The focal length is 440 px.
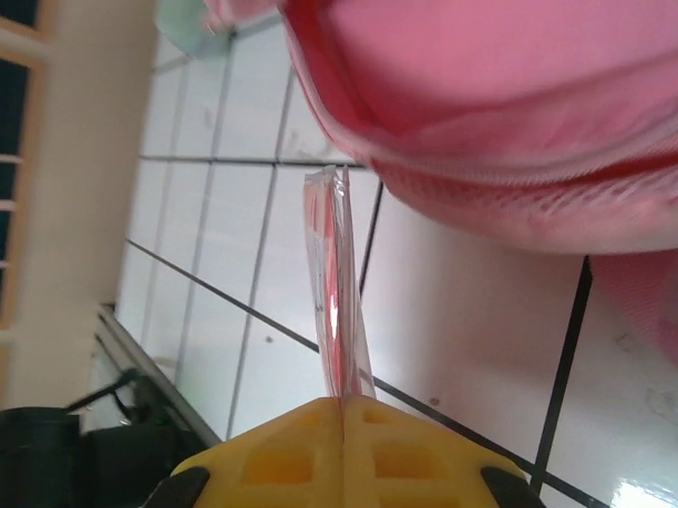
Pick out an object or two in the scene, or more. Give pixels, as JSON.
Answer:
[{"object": "packet", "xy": [335, 289]}, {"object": "bag", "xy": [501, 101]}]

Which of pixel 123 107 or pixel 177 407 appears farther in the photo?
pixel 123 107

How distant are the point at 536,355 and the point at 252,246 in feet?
0.664

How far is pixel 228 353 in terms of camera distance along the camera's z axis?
0.311 meters

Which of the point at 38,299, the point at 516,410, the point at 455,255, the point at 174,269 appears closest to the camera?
the point at 516,410

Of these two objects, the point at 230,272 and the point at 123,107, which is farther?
the point at 123,107

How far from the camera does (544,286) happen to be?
0.488 feet

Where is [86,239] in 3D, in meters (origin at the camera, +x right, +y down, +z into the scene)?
(-0.328, -0.019, 0.562)

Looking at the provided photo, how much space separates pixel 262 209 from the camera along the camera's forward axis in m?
0.295

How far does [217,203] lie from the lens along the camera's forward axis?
13.69 inches

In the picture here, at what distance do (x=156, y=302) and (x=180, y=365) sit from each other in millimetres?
88

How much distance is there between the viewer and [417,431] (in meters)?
0.073

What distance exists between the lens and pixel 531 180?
9.7 cm

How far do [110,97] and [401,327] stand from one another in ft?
1.728

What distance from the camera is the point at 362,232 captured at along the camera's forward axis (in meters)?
0.218

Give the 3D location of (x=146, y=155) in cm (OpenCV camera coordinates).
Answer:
(-22.1, -11.3, 50.0)

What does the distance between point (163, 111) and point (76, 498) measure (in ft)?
1.205

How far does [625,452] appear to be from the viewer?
0.126 m
